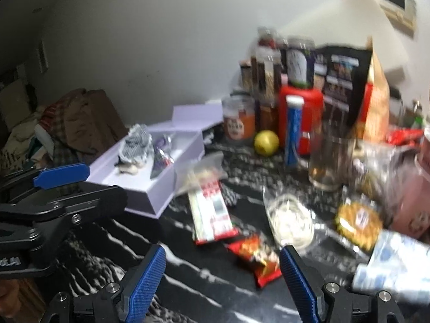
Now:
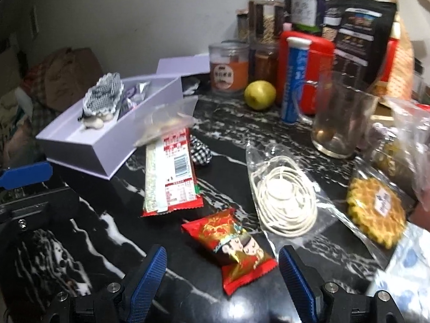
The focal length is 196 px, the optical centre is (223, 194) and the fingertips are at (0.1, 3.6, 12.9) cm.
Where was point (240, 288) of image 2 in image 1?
[268, 283]
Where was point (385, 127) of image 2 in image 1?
[361, 163]
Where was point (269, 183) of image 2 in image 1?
[280, 214]
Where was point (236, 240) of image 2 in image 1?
[263, 252]
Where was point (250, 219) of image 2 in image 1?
[269, 240]
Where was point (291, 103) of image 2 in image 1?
[291, 151]
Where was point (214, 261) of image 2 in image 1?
[248, 269]
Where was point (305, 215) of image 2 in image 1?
[306, 234]
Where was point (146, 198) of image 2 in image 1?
[196, 231]
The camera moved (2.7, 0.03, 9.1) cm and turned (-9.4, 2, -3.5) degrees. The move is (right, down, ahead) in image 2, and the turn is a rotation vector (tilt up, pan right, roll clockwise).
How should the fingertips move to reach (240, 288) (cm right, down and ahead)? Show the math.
In image 1: (268, 283)
Lens distortion: too large to triangulate
Depth by eye ≈ 14.7 cm
Right of the camera ≈ 1.4 cm
Down from the camera ≈ 7.6 cm
Offset = (right, down, depth) - fingertips = (1.4, 7.6, 14.7) - (0.1, 3.6, 12.9) = (1.3, 4.0, 1.8) cm
Would closing now pinch that exact spot? no
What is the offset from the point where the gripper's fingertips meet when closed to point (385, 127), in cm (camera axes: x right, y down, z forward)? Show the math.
In image 1: (361, 163)
Lens distortion: too large to triangulate
Depth by eye ≈ 16.7 cm
Right of the camera ≈ 19.7 cm
Down from the camera ≈ -8.2 cm
Offset = (right, down, depth) - fingertips = (19.7, -8.2, 16.7) - (0.1, 3.6, 12.9) = (19.6, -11.8, 3.8) cm
Would closing now pinch that exact spot? no
